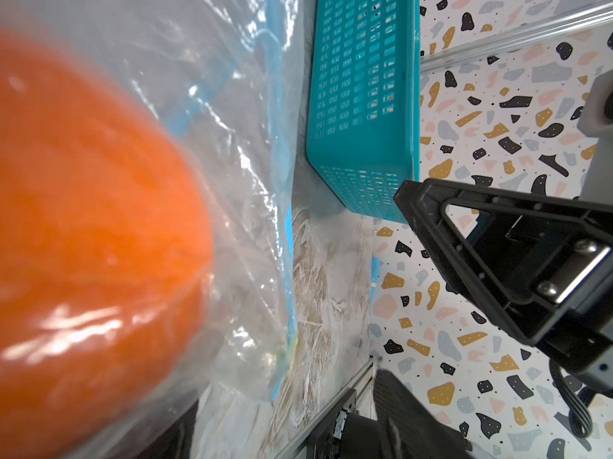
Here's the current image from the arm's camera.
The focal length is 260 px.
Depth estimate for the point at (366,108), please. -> The depth is 0.233 metres.
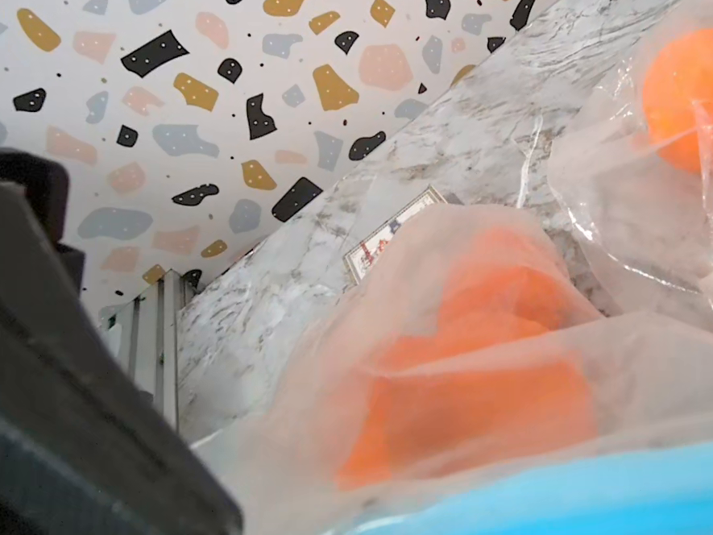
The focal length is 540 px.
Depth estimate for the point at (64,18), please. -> The depth is 0.552 metres.
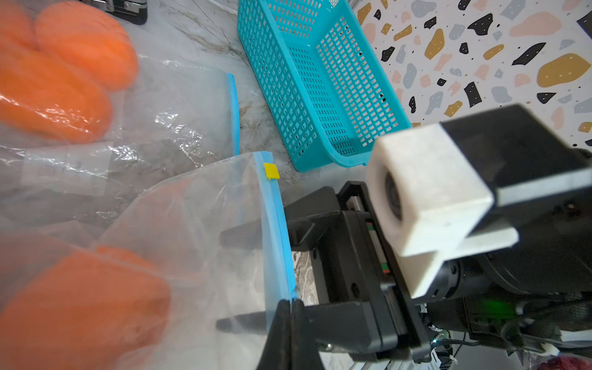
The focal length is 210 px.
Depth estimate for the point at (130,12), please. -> The depth is 0.256 metres.
